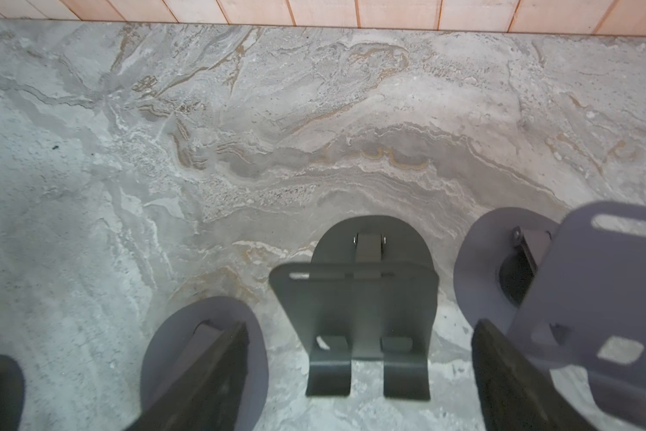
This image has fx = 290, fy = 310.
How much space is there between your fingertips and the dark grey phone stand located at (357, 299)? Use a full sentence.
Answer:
The distance from the fingertips to the dark grey phone stand located at (357, 299) is 11 millimeters.
